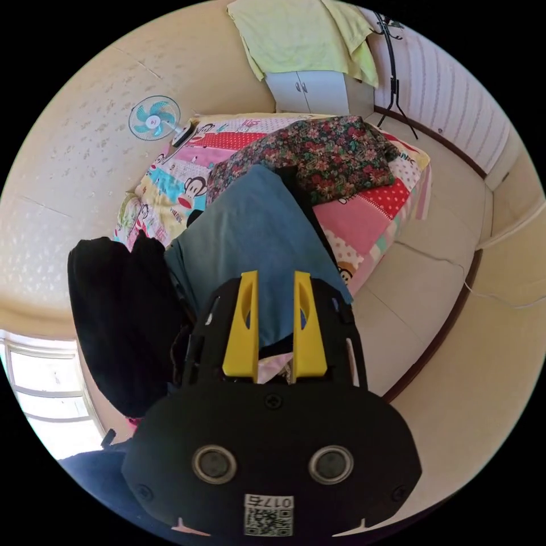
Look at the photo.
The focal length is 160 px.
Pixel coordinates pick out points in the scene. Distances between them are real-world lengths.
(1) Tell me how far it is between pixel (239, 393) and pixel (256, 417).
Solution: About 10 millimeters.
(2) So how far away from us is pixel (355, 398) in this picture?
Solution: About 43 millimeters.
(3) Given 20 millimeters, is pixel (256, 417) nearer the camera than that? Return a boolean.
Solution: False
